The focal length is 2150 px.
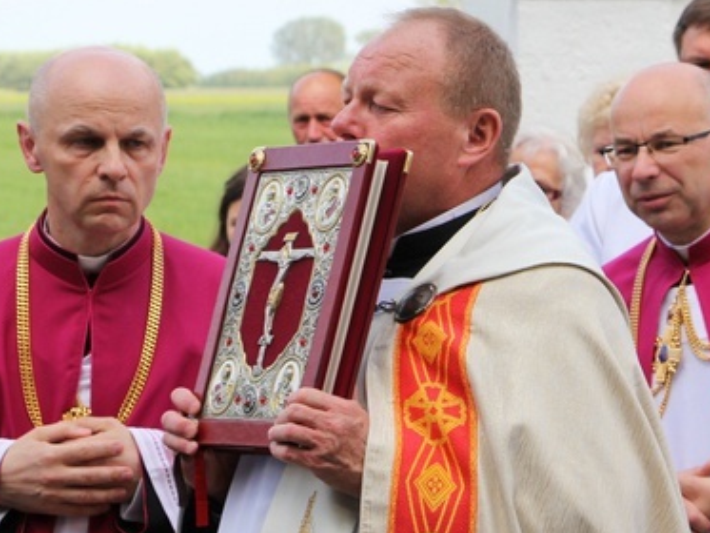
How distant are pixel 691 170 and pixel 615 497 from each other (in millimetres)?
1248

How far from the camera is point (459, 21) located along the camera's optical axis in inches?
145

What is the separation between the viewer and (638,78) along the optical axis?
4.57m

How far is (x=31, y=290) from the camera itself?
14.6 ft

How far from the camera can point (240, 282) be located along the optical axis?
12.4 feet

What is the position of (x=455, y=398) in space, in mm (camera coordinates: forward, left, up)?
(3500, -164, -215)

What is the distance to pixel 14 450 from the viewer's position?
163 inches

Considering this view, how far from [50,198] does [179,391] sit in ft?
2.74

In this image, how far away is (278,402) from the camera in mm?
3533

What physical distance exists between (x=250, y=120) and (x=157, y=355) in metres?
13.0

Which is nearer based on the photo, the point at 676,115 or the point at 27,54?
the point at 676,115

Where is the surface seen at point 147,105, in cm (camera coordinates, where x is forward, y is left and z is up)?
(430, 41, 32)

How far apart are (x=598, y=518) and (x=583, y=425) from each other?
0.51 feet

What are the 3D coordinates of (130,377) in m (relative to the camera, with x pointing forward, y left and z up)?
(4.36, 0.45, -0.22)

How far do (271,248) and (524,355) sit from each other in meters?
0.51

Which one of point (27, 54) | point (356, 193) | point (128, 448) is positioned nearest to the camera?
point (356, 193)

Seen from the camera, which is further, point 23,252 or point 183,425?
point 23,252

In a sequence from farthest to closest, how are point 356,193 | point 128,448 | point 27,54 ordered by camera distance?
point 27,54 → point 128,448 → point 356,193

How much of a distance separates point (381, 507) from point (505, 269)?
446 mm

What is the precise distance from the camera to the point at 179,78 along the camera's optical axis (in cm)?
1701

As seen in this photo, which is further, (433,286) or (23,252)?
(23,252)

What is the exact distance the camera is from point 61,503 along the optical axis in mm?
4138

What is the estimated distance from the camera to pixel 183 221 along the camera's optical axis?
51.3ft
